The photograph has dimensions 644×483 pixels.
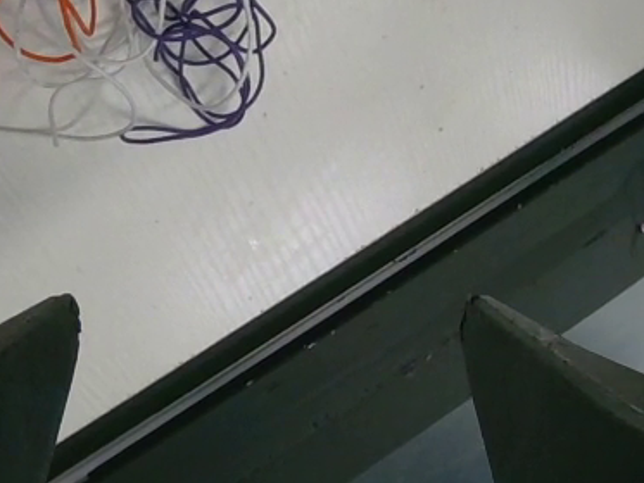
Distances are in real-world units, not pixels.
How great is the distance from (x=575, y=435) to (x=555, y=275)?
1.237 ft

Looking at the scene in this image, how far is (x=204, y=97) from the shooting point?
28.5 cm

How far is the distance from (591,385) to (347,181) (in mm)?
255

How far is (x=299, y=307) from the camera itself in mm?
368

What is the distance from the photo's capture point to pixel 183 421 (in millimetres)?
366

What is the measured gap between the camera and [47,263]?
0.286m

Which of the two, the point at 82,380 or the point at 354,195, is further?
the point at 354,195

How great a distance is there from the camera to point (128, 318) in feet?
1.048

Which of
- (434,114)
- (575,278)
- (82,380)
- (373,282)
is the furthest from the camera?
(575,278)

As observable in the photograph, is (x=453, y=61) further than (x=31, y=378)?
Yes

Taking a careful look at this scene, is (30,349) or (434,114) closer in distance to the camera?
(30,349)

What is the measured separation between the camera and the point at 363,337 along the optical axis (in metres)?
0.399

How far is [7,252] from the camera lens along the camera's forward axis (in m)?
0.275

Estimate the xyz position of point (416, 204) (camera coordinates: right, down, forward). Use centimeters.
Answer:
(5.1, -2.0, 37.4)

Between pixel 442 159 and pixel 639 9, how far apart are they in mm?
141

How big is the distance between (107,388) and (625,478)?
292 millimetres

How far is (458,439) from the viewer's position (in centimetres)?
49.7

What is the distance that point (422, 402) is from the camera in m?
0.453

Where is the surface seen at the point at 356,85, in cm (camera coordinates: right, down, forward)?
(1.6, -7.3, 31.9)

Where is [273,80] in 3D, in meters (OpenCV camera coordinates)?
(-0.022, -0.071, 0.297)

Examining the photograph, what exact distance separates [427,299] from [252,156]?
0.155 meters

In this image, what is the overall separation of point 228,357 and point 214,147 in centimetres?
12.1

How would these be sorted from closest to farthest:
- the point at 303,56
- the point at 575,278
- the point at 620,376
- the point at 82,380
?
the point at 620,376, the point at 303,56, the point at 82,380, the point at 575,278
